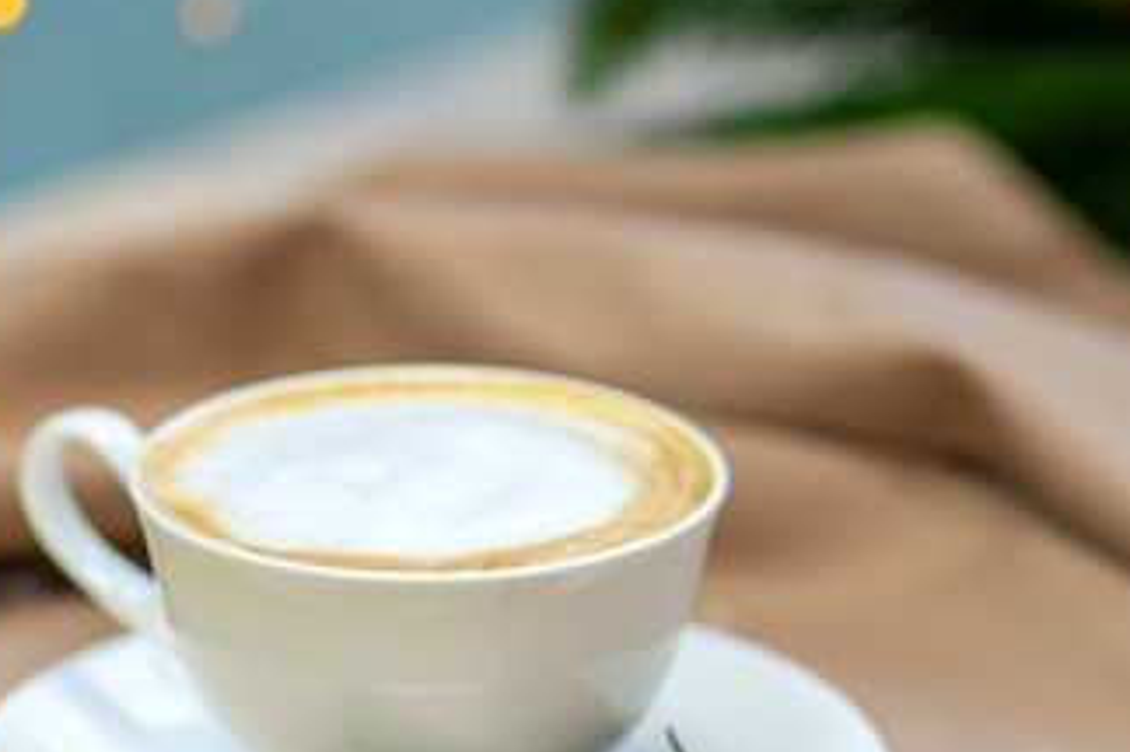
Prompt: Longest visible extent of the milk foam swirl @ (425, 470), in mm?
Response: 96

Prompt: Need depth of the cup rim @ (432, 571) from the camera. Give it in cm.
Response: 64.9

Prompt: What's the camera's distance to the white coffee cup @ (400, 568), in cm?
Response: 65.2

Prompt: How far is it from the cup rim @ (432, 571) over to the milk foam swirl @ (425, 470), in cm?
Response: 4.8

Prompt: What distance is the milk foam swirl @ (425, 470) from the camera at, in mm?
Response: 695

